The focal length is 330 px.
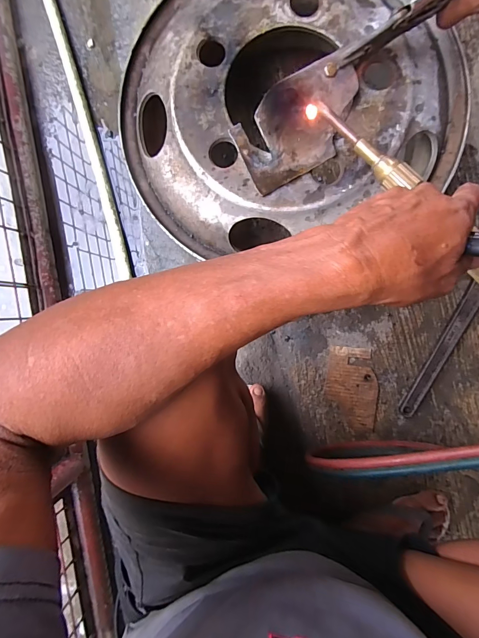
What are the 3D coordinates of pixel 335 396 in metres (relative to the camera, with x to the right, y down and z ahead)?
(0.174, 0.142, 0.608)

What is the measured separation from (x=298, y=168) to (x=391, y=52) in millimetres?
168

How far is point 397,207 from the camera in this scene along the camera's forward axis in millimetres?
215

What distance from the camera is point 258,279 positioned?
18.9 centimetres

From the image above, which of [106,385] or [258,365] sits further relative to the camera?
[258,365]

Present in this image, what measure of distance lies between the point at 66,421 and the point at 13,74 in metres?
0.745

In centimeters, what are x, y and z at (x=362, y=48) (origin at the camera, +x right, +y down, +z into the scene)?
(12.5, -27.7, 34.2)

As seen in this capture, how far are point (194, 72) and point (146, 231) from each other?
0.290 m

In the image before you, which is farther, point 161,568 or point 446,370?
point 446,370

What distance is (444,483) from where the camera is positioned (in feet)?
1.968

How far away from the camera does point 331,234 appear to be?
20.5 centimetres

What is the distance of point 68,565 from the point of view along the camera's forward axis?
0.579 m

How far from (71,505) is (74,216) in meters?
0.606

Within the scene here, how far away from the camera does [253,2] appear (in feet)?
1.291

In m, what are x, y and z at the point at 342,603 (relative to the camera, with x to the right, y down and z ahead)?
(0.083, 0.229, 0.270)

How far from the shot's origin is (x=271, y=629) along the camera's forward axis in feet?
0.736

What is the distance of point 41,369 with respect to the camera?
0.167m

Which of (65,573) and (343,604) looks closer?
(343,604)

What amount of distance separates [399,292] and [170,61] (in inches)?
15.98

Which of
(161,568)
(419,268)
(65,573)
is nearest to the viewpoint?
(419,268)

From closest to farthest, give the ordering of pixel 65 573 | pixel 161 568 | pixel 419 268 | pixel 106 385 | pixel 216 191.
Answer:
pixel 106 385 < pixel 419 268 < pixel 161 568 < pixel 216 191 < pixel 65 573

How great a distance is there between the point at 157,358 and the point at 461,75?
509 millimetres

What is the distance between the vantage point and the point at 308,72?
357 mm
